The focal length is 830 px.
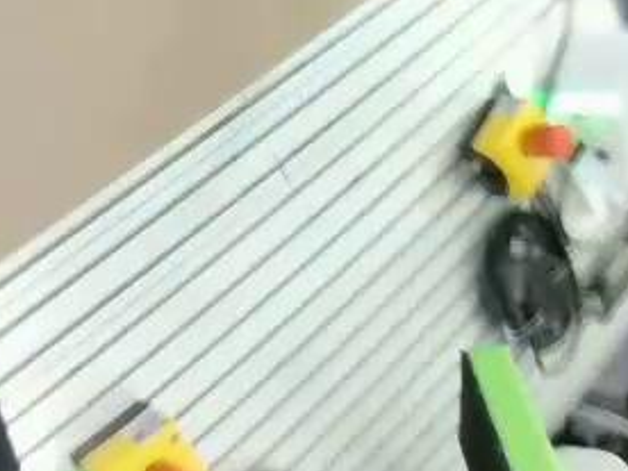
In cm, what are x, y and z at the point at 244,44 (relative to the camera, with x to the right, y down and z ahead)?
(-4.4, -12.3, 52.0)

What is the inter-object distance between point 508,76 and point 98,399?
55.4 centimetres

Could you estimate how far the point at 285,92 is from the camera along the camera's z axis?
0.711 metres

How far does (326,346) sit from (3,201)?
1.303ft

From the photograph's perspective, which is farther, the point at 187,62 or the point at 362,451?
the point at 362,451

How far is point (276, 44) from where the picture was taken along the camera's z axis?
535 millimetres

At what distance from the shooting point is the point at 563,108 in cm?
89.4

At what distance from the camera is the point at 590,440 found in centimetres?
97.9

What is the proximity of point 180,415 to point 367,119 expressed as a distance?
31.9 centimetres

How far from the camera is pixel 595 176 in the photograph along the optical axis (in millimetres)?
929

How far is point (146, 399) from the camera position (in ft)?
2.148

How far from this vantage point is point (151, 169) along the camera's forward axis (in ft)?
2.093

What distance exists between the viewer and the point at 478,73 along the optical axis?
859mm

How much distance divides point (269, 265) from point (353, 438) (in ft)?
0.676

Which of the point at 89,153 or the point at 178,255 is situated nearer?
the point at 89,153

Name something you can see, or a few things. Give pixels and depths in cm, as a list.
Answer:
- yellow stop button [526,146]: 81.1 cm
- white slatted panel [333,258]: 76.0 cm

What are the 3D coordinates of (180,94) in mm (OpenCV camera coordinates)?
(-81, -86, 495)

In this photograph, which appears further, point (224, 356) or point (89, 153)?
point (224, 356)
